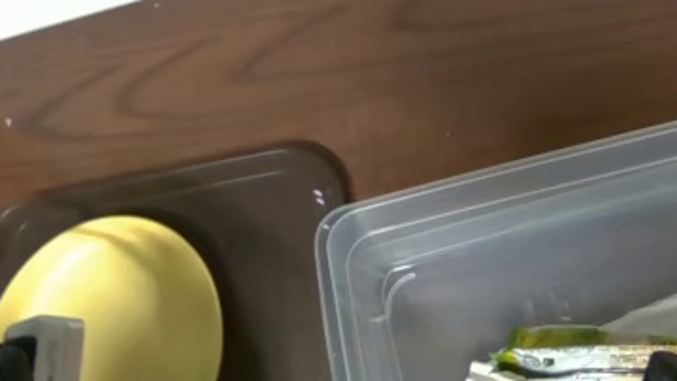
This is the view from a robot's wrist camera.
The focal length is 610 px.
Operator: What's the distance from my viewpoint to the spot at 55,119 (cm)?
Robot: about 52.4 centimeters
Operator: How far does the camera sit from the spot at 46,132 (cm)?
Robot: about 52.2 centimeters
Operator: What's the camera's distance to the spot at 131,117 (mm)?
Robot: about 505 millimeters
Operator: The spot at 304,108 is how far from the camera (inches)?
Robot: about 18.4 inches
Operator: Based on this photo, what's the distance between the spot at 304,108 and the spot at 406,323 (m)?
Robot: about 0.180 meters
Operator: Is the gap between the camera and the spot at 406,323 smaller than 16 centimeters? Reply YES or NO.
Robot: NO
